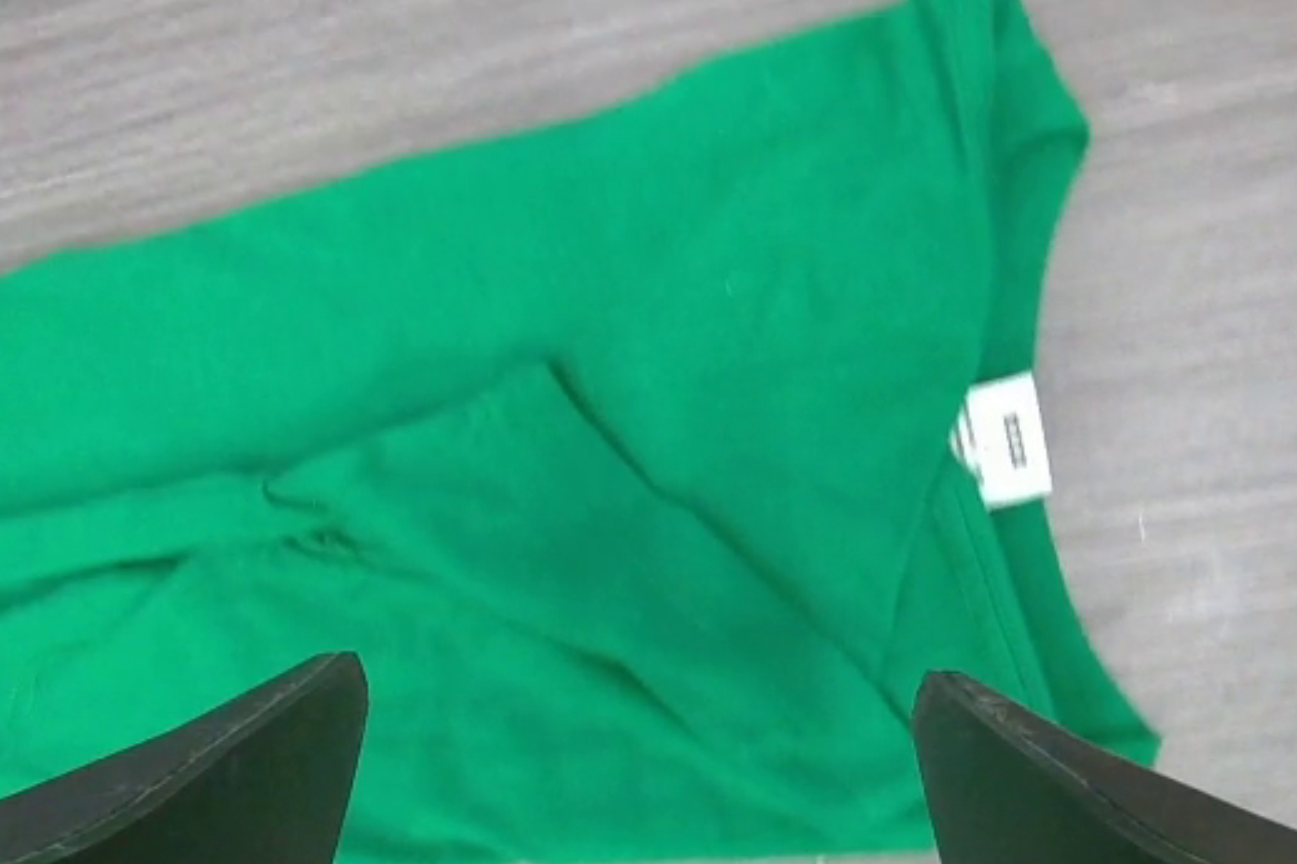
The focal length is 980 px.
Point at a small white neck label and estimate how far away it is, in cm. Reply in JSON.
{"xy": [995, 439], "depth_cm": 25.7}
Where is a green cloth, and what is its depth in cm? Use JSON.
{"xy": [562, 421], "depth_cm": 28.0}
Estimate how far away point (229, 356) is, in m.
0.30
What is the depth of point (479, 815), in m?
0.29
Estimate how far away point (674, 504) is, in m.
0.28
